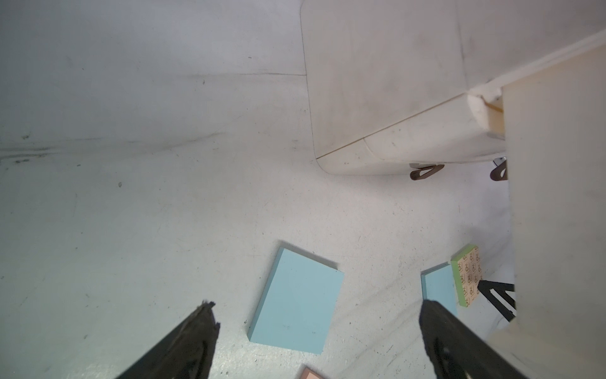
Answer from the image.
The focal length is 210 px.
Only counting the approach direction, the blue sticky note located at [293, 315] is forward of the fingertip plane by 67 mm.
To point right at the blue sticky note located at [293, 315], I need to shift 18 mm left and 102 mm down.
